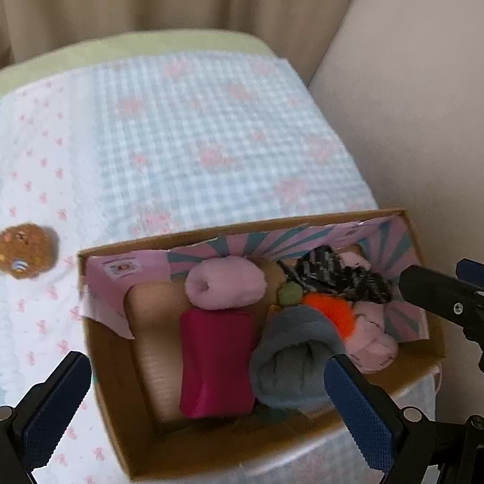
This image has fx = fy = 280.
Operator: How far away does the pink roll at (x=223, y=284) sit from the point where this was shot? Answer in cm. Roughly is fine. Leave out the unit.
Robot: 23
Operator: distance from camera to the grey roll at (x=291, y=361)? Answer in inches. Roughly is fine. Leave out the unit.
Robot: 8
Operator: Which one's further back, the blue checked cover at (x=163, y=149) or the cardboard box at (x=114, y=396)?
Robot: blue checked cover
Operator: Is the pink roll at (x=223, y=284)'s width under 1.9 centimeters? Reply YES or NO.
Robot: NO
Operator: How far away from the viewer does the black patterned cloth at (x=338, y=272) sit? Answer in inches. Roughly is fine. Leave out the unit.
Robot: 11
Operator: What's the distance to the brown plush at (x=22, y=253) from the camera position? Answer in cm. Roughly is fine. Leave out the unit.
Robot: 24
